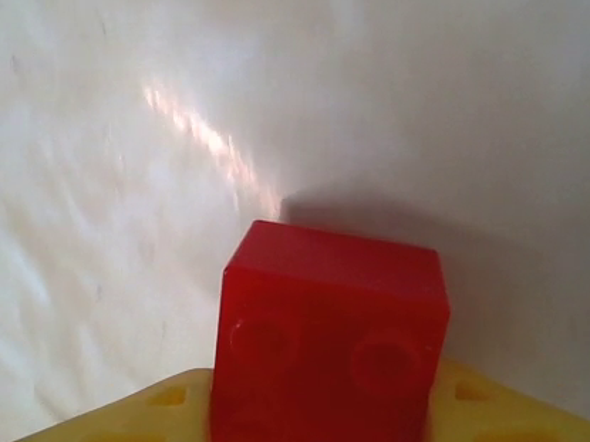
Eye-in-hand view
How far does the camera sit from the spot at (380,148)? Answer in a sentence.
The camera depth at the spot at (380,148) is 90 millimetres.
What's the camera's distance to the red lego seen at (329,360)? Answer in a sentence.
The red lego seen at (329,360) sits 79 millimetres from the camera.
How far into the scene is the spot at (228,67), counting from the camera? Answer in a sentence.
The depth of the spot at (228,67) is 94 millimetres.
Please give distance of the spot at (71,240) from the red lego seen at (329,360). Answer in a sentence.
A string stretched from the spot at (71,240) to the red lego seen at (329,360) would measure 67 millimetres.
